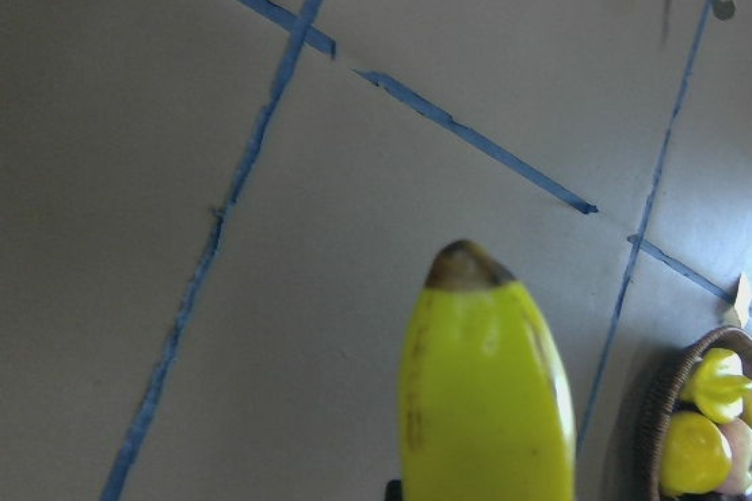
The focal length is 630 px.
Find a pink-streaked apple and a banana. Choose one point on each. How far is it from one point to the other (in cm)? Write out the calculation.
Pink-streaked apple: at (748, 454), depth ≈ 63.1 cm
Banana: at (485, 412), depth ≈ 11.9 cm
Offset across the image ≈ 38.4 cm
Depth offset = 63.1 - 11.9 = 51.2 cm
Total distance = √(offset across the image² + depth offset²) = √(38.4² + 51.2²) = 64.0 cm
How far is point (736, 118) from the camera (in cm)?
71.4
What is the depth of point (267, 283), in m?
0.35
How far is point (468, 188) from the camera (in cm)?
44.7
